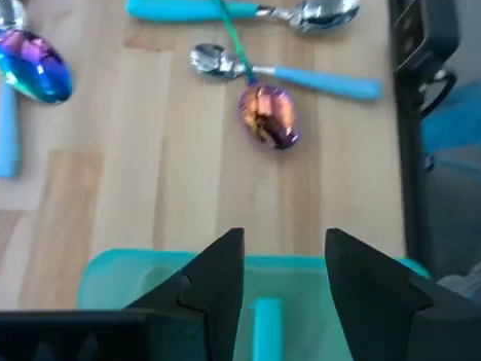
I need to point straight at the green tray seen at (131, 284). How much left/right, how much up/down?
Left: 98 mm, down: 91 mm
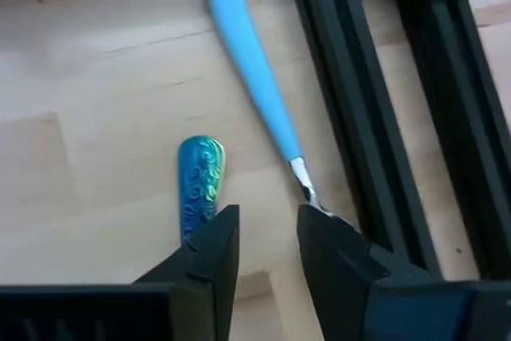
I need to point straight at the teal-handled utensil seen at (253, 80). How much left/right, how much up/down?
Left: 8 mm, up: 44 mm
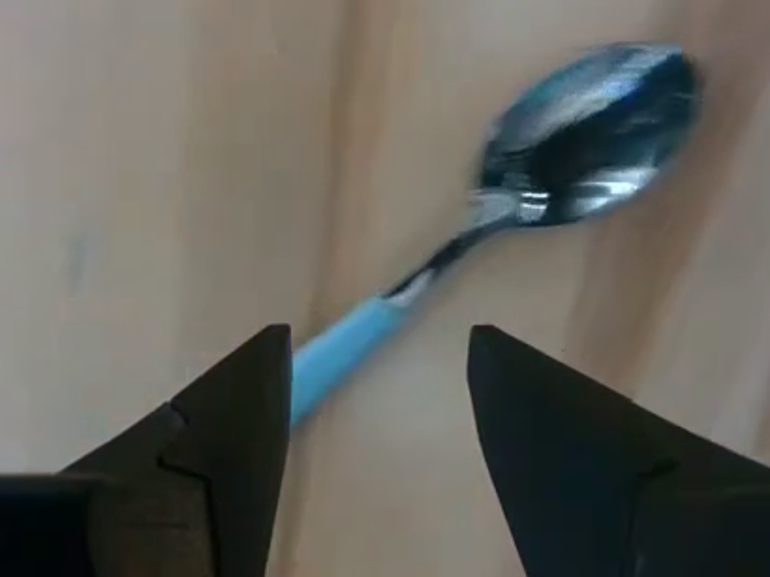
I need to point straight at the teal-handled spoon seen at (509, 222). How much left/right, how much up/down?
Right: 29 mm, up: 16 mm
